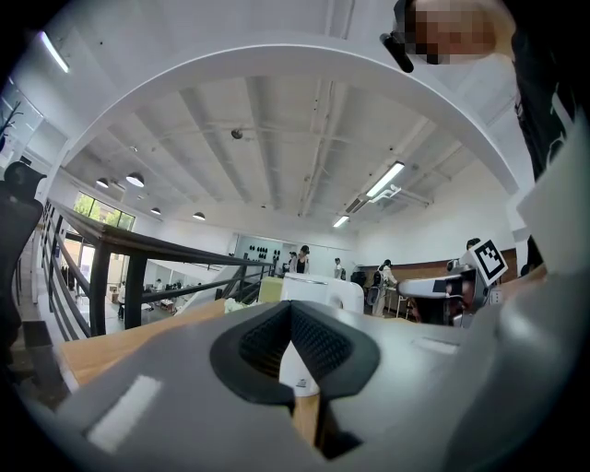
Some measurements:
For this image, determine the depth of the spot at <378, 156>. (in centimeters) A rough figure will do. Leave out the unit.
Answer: 263
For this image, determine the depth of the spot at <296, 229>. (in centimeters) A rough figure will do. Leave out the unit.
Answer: 671
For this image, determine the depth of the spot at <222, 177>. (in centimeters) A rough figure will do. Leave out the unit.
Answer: 487
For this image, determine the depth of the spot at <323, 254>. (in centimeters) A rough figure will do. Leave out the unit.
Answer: 647
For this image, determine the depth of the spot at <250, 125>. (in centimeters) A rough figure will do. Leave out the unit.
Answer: 264
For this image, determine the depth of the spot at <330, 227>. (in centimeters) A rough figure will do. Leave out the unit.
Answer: 687
